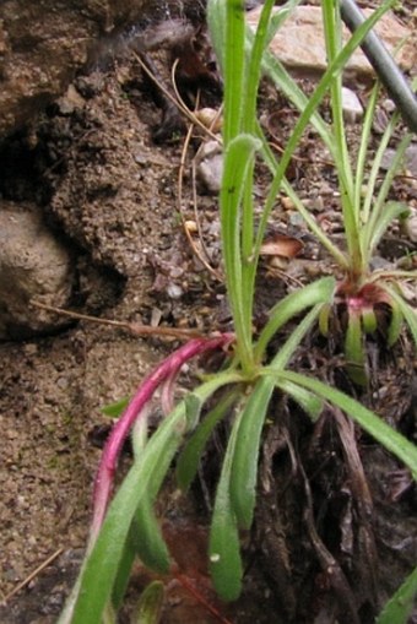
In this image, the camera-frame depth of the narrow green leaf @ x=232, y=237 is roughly 38.9 cm.
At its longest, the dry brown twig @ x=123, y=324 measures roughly 5.0 cm.
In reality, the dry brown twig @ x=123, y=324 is 0.2 cm wide.
